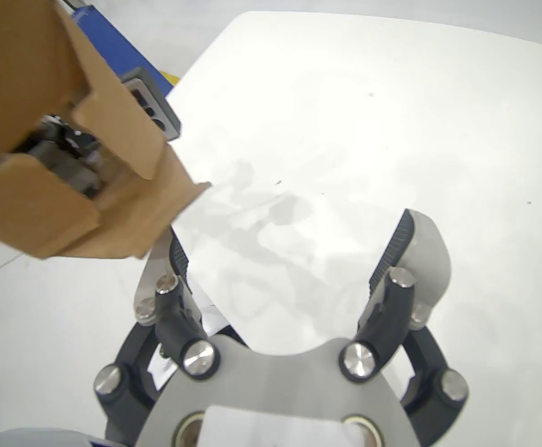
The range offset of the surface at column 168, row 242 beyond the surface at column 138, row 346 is 2.8 centimeters.
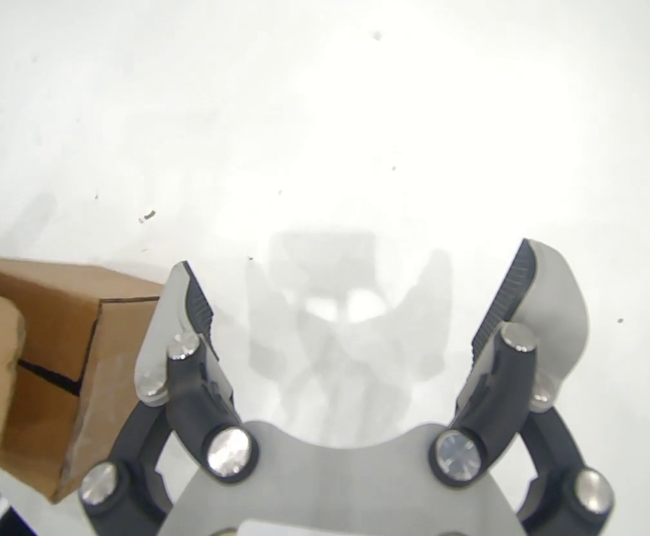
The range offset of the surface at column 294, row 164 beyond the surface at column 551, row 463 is 13.6 centimeters.
